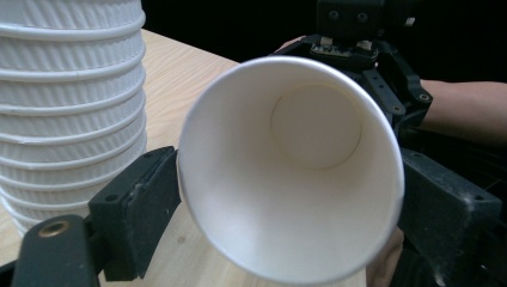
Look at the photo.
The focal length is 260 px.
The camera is 19 cm above the tabletop.
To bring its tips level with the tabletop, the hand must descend 12 cm.
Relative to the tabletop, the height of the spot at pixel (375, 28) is 17 cm.
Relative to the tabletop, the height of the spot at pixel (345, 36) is 16 cm.
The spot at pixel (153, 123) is 0 cm above the tabletop.
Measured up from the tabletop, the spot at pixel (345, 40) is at 16 cm.
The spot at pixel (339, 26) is 16 cm above the tabletop.
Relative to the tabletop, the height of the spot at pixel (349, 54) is 15 cm.
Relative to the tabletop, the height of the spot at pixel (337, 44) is 15 cm.
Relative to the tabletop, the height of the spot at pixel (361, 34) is 16 cm.
